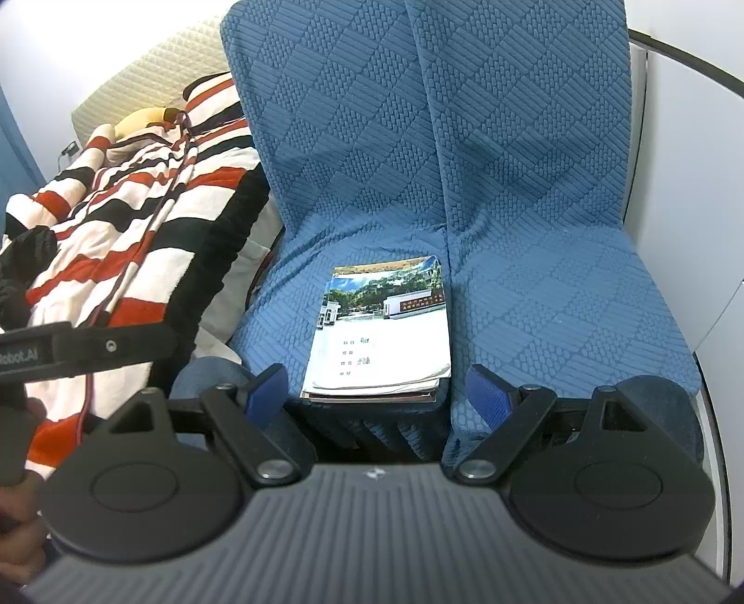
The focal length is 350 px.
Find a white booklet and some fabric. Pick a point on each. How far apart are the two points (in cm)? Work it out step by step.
White booklet: pixel (381, 340), depth ≈ 42.7 cm
Fabric: pixel (169, 235), depth ≈ 53.1 cm
Offset across the image ≈ 41.2 cm
Depth offset = 53.1 - 42.7 = 10.4 cm
Total distance = √(offset across the image² + depth offset²) = √(41.2² + 10.4²) = 42.5 cm
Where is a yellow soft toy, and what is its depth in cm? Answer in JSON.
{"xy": [138, 120], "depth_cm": 121.2}
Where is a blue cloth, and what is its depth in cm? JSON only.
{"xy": [466, 133], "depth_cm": 48.1}
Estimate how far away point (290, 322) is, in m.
0.552
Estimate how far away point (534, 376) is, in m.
0.388
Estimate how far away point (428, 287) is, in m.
0.459
